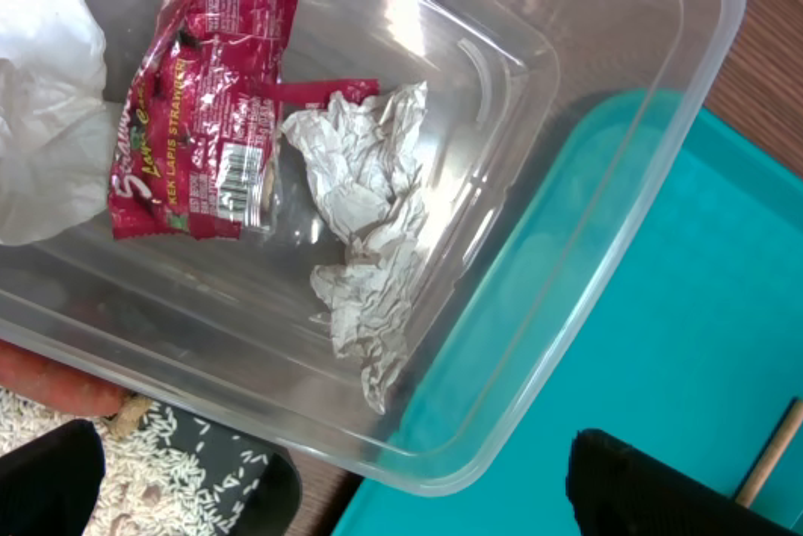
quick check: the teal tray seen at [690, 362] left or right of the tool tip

right

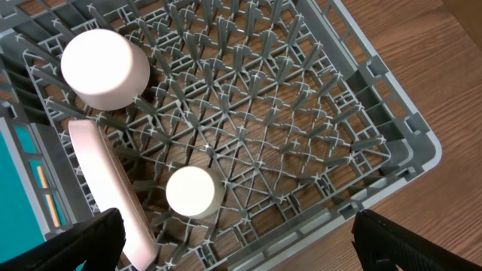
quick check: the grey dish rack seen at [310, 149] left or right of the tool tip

right

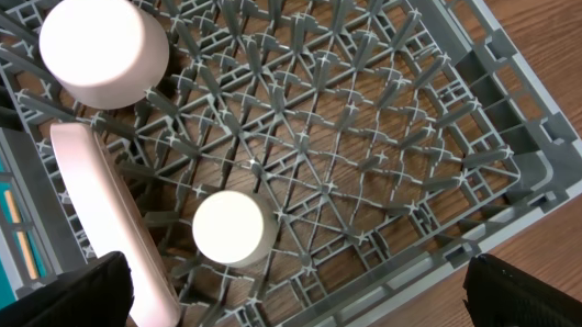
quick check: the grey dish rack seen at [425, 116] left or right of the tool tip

right

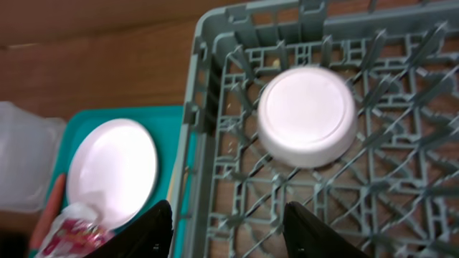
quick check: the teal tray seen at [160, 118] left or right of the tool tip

left

